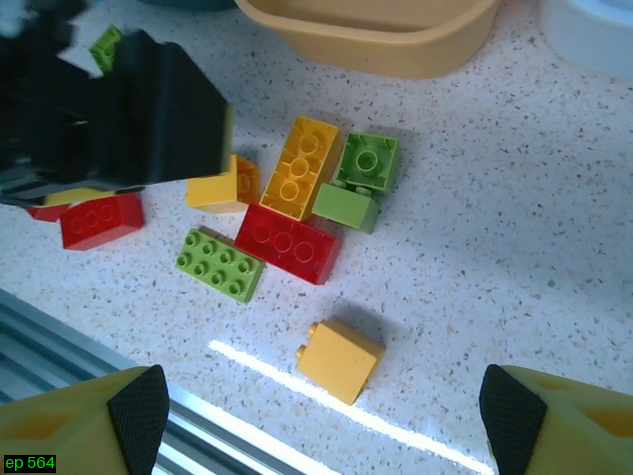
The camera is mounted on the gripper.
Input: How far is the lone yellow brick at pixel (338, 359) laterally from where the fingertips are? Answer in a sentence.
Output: The arm's lateral step to align the jaws with the lone yellow brick at pixel (338, 359) is 1.0cm to the right.
